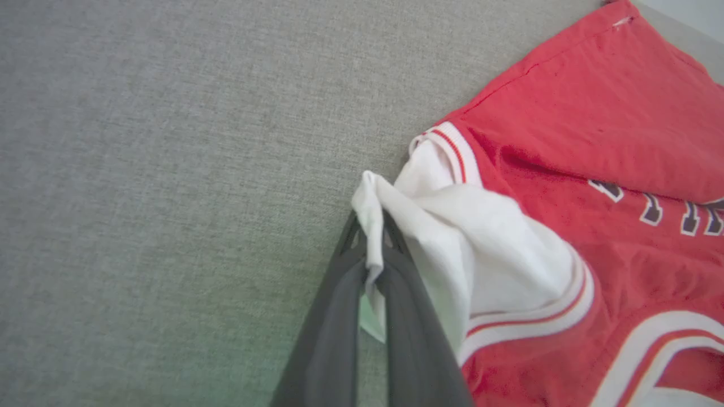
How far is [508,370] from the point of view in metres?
0.106

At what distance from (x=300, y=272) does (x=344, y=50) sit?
0.377ft

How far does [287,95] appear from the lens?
0.131 metres

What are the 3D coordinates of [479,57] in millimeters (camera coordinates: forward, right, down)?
(164, 71, -81)

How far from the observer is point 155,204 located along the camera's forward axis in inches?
4.20

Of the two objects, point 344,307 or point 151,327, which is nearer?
point 344,307

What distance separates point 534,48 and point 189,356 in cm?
24.5

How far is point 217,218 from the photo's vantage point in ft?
0.357

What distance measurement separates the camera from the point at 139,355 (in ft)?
0.303

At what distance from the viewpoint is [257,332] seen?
0.100 meters

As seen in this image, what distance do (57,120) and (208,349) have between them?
115mm

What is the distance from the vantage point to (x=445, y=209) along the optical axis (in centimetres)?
8.9

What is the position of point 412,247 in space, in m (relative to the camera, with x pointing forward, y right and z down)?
(0.085, 0.016, 0.017)

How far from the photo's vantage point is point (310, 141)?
4.94 inches

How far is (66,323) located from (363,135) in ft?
0.441

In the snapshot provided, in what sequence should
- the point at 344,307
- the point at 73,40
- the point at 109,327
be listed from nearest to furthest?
the point at 344,307
the point at 109,327
the point at 73,40

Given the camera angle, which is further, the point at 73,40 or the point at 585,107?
the point at 585,107

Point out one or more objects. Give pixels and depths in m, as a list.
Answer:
- white sleeve (480,243): 0.085 m
